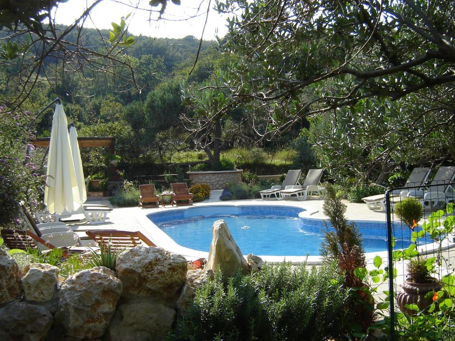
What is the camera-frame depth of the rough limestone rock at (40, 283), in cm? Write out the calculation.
Edges: (40, 263), (40, 302)
Real size parallel to the image plane ≈ 29.5 cm
Size in the image = 302 − 263 = 39 px
Focal length ≈ 410 px
Distance from the camera = focal length × real size ÷ size in the image = 410 × 29.5 ÷ 39 = 310.1 cm
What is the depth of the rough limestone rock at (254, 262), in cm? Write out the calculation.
Edges: (246, 261), (264, 261)
Real size parallel to the image plane ≈ 17.9 cm
Size in the image = 264 − 246 = 18 px
Distance from the camera = focal length × real size ÷ size in the image = 410 × 17.9 ÷ 18 = 407.7 cm
